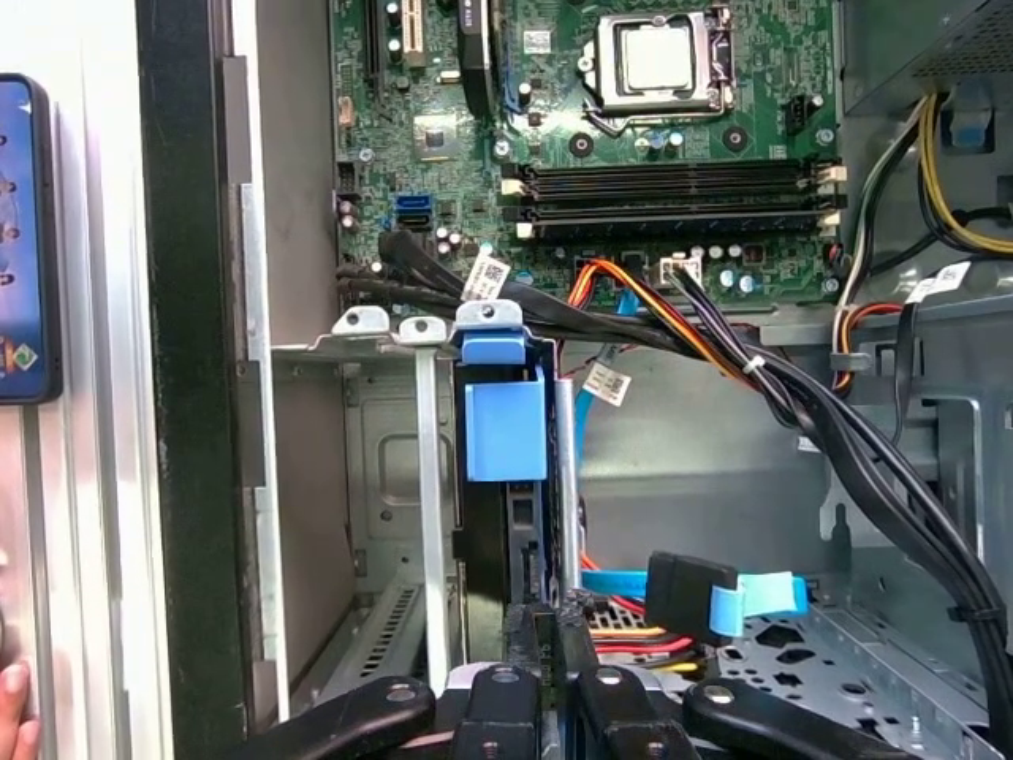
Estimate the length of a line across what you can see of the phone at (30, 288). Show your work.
True span ≈ 16.4 cm
Edges: (30, 79), (30, 404)
Apparent span = 404 - 79 = 325 px
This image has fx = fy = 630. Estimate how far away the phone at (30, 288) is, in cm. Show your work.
Distance = focal length · true span / apparent span = 630 · 16.4 / 325 = 31.8 cm
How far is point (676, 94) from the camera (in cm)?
29.9
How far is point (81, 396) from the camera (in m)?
0.33
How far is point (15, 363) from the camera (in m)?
0.32
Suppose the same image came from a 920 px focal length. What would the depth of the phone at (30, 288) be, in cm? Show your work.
Distance = focal length · true span / apparent span = 920 · 16.4 / 325 = 46.4 cm
